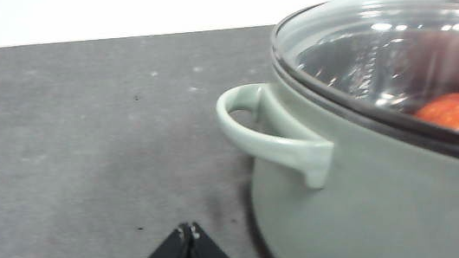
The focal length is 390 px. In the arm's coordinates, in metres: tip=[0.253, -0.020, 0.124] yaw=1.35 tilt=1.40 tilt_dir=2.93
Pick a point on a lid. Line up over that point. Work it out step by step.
Lid: pixel (377, 44)
Where the gripper would land: below the image
Gap right in the image ~ 0.141 m
Gap up in the image ~ 0.197 m
Image right, in the arm's axes = (cos(yaw), sin(yaw)) = (cos(1.35), sin(1.35)) = (0.219, 0.976)
Image up, in the arm's axes = (-sin(yaw), cos(yaw)) = (-0.976, 0.219)
Move = gap right * image right + gap up * image up = 0.141 * (0.219, 0.976) + 0.197 * (-0.976, 0.219) = (-0.161, 0.181) m
New position = tip + move = (0.253, -0.020) + (-0.161, 0.181) = (0.092, 0.161) m
Distance to move = sqrt((-0.161)**2 + 0.181**2) = 0.242 m
Lined up to begin with (within 0.02 m)? 0.242 >= 0.02, so no
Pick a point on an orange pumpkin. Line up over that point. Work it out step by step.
Orange pumpkin: pixel (442, 112)
Where the gripper would land: below the image
Gap right in the image ~ 0.147 m
Gap up in the image ~ 0.109 m
Image right, in the arm's axes = (cos(yaw), sin(yaw)) = (cos(1.35), sin(1.35)) = (0.219, 0.976)
Image up, in the arm's axes = (-sin(yaw), cos(yaw)) = (-0.976, 0.219)
Move = gap right * image right + gap up * image up = 0.147 * (0.219, 0.976) + 0.109 * (-0.976, 0.219) = (-0.074, 0.167) m
New position = tip + move = (0.253, -0.020) + (-0.074, 0.167) = (0.179, 0.147) m
Distance to move = sqrt((-0.074)**2 + 0.167**2) = 0.183 m
Lined up to begin with (within 0.02 m)? 0.183 >= 0.02, so no
